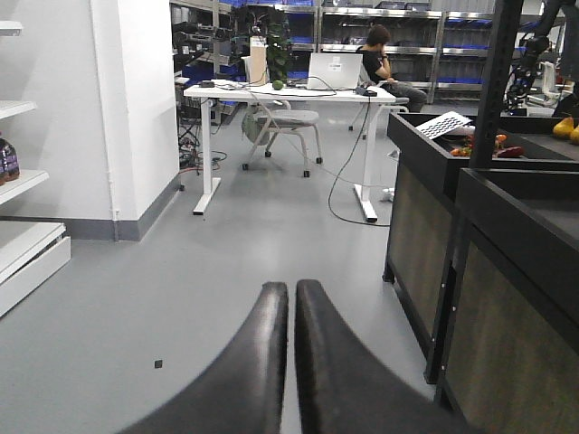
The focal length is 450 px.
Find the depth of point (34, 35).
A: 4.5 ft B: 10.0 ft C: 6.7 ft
C: 6.7 ft
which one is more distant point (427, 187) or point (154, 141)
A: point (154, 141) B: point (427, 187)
A: point (154, 141)
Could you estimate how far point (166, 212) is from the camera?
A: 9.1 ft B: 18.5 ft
A: 9.1 ft
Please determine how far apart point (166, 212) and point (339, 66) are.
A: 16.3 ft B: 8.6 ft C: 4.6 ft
C: 4.6 ft
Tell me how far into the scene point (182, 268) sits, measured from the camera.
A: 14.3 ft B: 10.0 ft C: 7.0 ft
C: 7.0 ft
